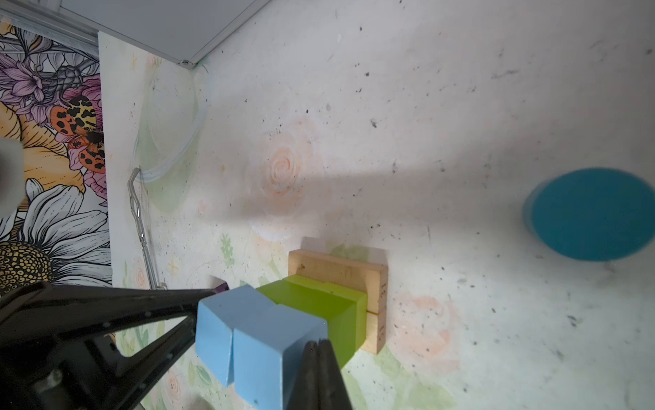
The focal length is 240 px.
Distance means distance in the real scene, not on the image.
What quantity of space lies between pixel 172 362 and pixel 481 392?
16.5 centimetres

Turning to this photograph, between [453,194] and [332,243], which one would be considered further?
[332,243]

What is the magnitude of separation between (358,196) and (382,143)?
35mm

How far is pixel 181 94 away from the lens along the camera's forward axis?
30.3cm

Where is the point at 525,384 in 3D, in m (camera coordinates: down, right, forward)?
(0.082, 0.097, 0.115)

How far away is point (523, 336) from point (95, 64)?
2.724 ft

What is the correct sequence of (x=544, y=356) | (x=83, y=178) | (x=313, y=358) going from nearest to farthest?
(x=313, y=358) → (x=544, y=356) → (x=83, y=178)

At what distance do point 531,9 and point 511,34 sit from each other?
10 mm

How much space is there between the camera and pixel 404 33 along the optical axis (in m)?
0.148

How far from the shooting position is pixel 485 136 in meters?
0.126

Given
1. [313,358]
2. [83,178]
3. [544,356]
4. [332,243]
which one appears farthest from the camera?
[83,178]

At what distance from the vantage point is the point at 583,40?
4.24 inches

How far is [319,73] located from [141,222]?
365 mm

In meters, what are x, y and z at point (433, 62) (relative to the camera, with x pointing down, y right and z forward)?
(-0.074, 0.059, 0.139)

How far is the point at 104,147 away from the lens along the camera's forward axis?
0.537 metres

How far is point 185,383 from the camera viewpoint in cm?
31.7

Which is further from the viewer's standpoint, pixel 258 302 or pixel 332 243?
pixel 332 243

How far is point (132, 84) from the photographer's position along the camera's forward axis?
39.8 cm

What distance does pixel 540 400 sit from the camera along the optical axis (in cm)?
11.2

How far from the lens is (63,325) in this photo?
0.091 meters

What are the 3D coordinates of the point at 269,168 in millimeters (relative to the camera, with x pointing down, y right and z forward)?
(-30, -53, 214)

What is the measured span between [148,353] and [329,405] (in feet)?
0.401

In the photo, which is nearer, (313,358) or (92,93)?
(313,358)
